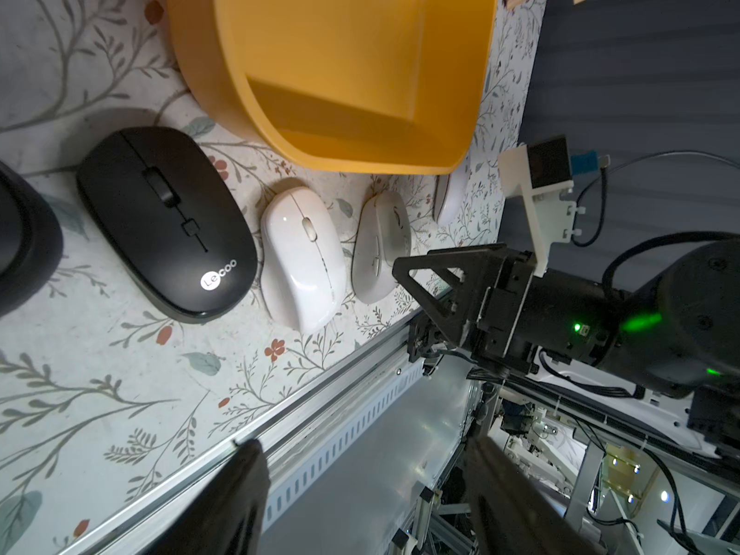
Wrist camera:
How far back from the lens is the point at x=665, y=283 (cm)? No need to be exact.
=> I'd estimate 15 centimeters.
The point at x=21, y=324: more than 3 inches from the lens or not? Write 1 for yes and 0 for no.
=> 1
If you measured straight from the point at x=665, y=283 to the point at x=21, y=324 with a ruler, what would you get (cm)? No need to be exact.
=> Around 29 centimeters.
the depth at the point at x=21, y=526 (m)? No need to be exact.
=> Its depth is about 0.14 meters.
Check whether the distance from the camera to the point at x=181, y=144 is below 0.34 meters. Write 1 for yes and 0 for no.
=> 1
